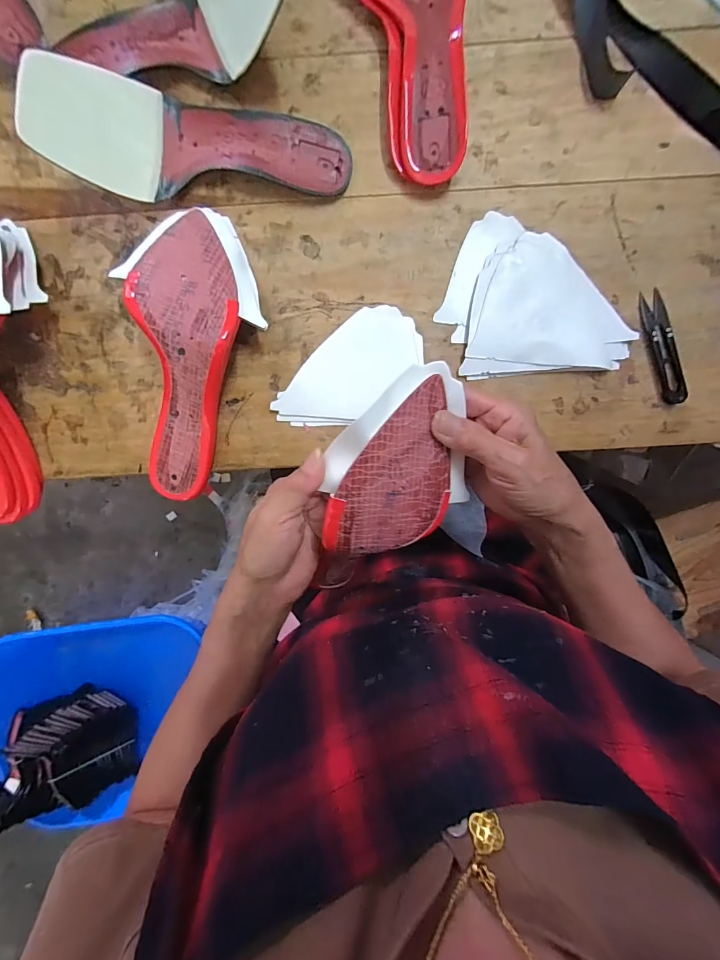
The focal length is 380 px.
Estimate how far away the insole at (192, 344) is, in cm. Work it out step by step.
Edges: (156, 227), (206, 487)
Physical size ≈ 22.8 cm
Size in pixels = √((206 − 156)² + (487 − 227)²) = 265 px
Distance = focal length × physical size / size in pixels = 380 × 22.8 / 265 = 32.7 cm
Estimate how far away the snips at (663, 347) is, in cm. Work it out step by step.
Edges: (642, 295), (675, 405)
Physical size ≈ 10.7 cm
Size in pixels = √((675 − 642)² + (405 − 295)²) = 115 px
Distance = focal length × physical size / size in pixels = 380 × 10.7 / 115 = 35.4 cm
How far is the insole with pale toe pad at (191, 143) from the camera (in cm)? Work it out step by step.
Edges: (14, 103), (345, 190)
Physical size ≈ 28.7 cm
Size in pixels = √((345 − 14)² + (190 − 103)²) = 342 px
Distance = focal length × physical size / size in pixels = 380 × 28.7 / 342 = 31.9 cm
